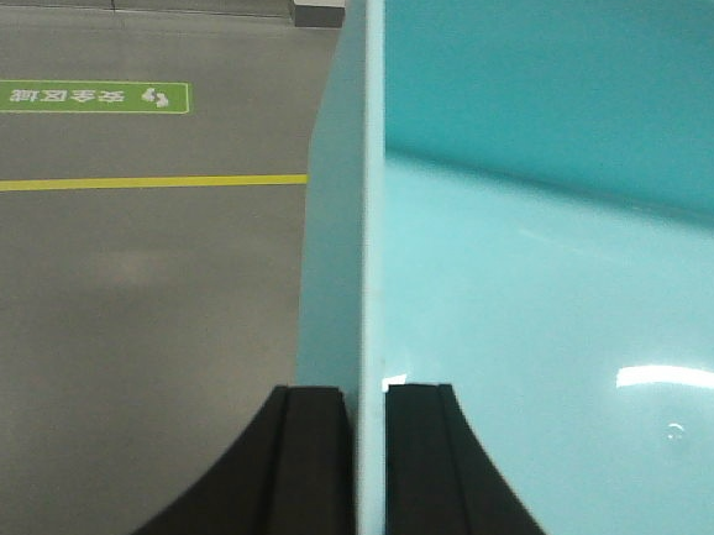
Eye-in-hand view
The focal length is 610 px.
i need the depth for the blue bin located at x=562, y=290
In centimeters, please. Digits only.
23.3

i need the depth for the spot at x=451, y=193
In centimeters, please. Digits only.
24.0

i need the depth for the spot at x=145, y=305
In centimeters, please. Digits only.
160.0

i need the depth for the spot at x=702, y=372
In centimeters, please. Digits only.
25.1

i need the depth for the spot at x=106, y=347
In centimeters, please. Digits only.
145.5

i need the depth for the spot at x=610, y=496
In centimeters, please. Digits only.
20.4

